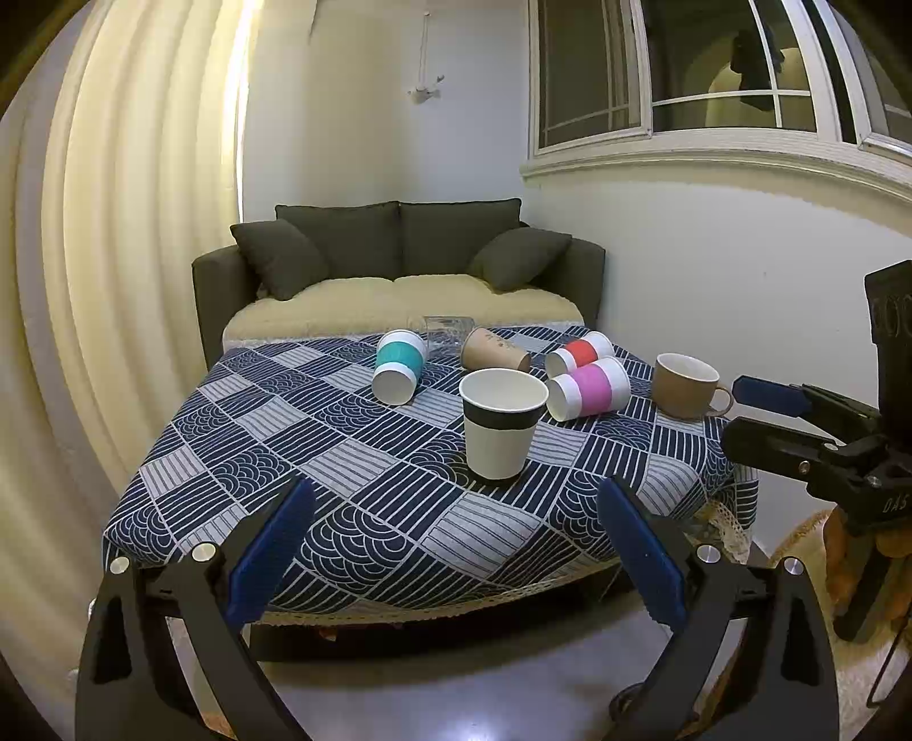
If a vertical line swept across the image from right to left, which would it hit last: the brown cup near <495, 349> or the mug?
The brown cup
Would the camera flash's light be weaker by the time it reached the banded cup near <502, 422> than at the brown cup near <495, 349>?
No
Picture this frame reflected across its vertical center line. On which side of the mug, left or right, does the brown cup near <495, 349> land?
Right
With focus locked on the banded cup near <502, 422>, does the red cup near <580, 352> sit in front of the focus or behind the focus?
Behind the focus
